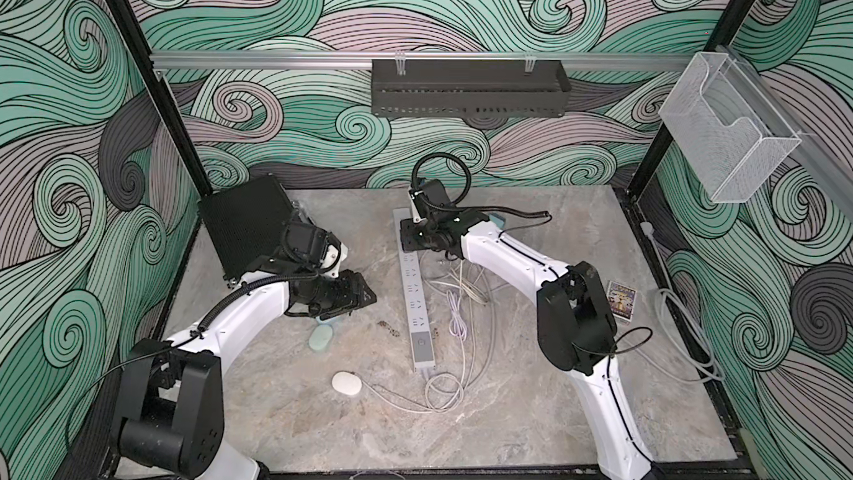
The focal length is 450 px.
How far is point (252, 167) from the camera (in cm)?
121.2
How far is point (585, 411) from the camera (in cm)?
64.9
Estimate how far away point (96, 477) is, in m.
0.828
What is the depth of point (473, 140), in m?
1.167
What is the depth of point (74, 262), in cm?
77.6
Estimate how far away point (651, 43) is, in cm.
96.1
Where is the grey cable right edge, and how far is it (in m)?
(687, 346), 0.961 m
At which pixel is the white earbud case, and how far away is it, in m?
(347, 382), 0.876 m
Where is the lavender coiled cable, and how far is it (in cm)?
(457, 325), 95.5 cm
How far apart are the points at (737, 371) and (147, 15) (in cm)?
139.2
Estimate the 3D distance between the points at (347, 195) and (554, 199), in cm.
56.5
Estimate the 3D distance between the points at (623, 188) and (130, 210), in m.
1.232
